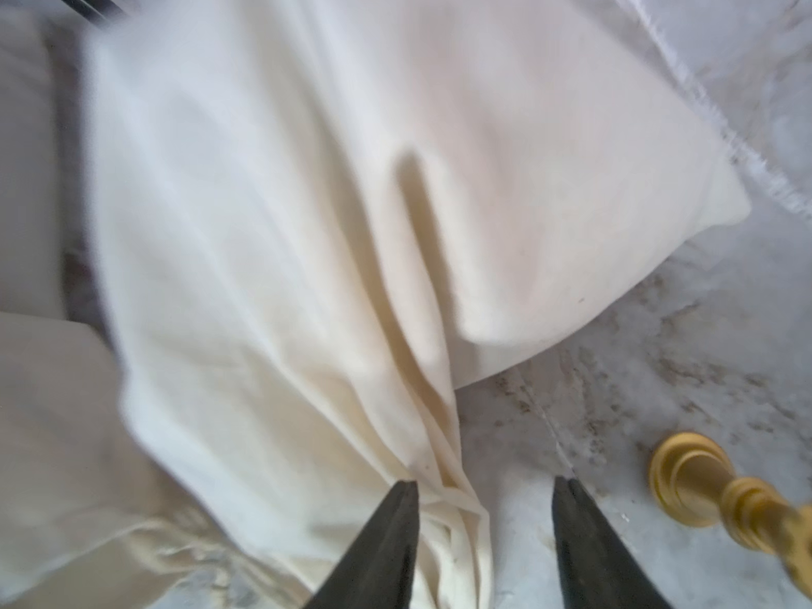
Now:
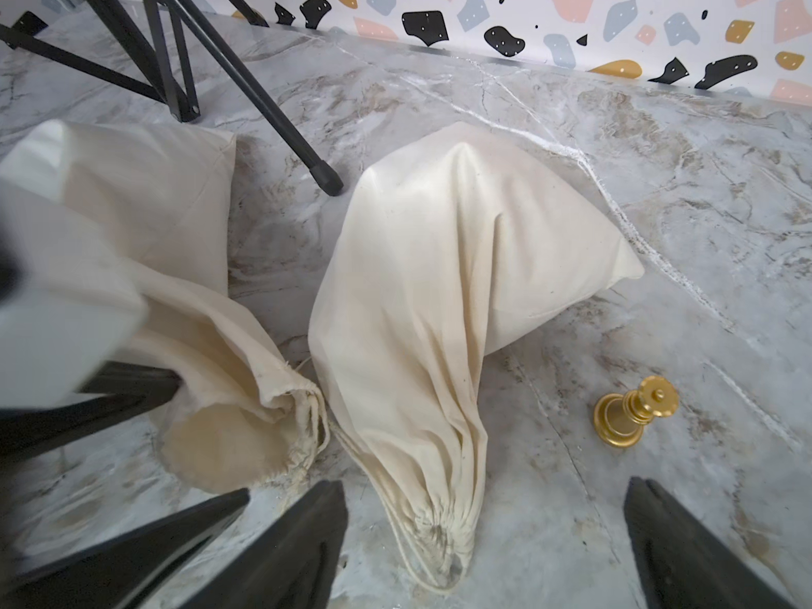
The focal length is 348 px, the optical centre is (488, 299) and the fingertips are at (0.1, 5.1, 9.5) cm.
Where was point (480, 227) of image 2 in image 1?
[365, 190]
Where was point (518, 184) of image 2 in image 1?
[483, 44]
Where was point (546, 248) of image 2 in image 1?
[566, 210]
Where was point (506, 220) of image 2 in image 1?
[433, 165]
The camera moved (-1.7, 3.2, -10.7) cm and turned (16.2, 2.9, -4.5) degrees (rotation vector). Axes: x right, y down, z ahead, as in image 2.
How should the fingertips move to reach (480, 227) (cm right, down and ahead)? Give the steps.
In image 1: (365, 190)
Lens distortion: small
With the camera's turn undone = (365, 190) rotated by (-16.2, -2.9, 4.5) degrees = (356, 281)
Parallax in x = 356 - 480 = -124 px
Pixels from centre = 356 - 488 = -132 px
Depth = (focal length × move right - pixels from centre × move ahead) / parallax = (348 × (-1.7) - (-132) × (-10.7)) / (-124) = (-591.6 - 1412.4) / (-124) = -2004 / (-124) = 16.2 cm
Right of the camera ≈ -0.4 cm
Down from the camera ≈ -3.1 cm
Offset = (right, down, depth) - fingertips = (-0.4, -3.1, 16.2) - (0.1, 5.1, 9.5) = (-0.5, -8.2, 6.7) cm
If I closed now, would that point be between the fingertips? no
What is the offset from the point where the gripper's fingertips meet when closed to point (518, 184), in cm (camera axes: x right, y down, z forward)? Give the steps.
In image 1: (483, 44)
Lens distortion: small
With the camera's turn undone = (483, 44) rotated by (-16.2, -2.9, 4.5) degrees = (481, 172)
Parallax in x = 481 - 518 = -37 px
Pixels from centre = 481 - 488 = -7 px
Depth = (focal length × move right - pixels from centre × move ahead) / parallax = (348 × (-1.7) - (-7) × (-10.7)) / (-37) = (-591.6 - 74.9) / (-37) = -666.5 / (-37) = 18.0 cm
Right of the camera ≈ 1.6 cm
Down from the camera ≈ -5.5 cm
Offset = (right, down, depth) - fingertips = (1.6, -5.5, 18.0) - (0.1, 5.1, 9.5) = (1.5, -10.6, 8.5) cm
If I closed now, would that point be between the fingertips? no
